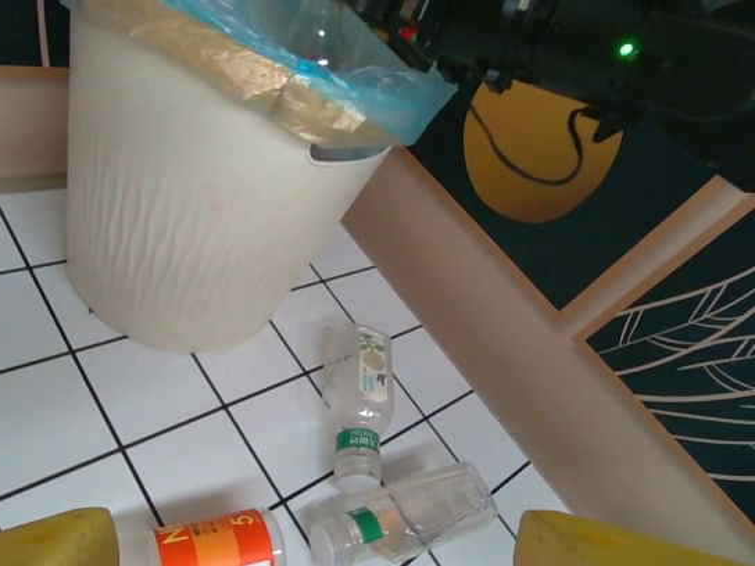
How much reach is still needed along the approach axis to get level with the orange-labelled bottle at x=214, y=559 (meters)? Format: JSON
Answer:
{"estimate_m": 0.188}
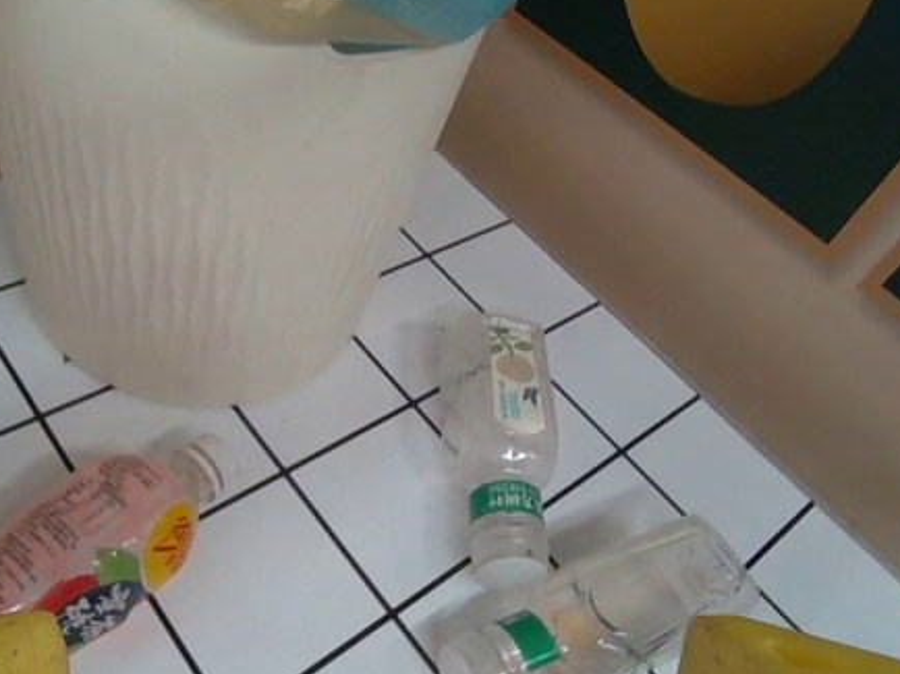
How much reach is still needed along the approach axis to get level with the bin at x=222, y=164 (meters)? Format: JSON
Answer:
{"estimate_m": 0.281}
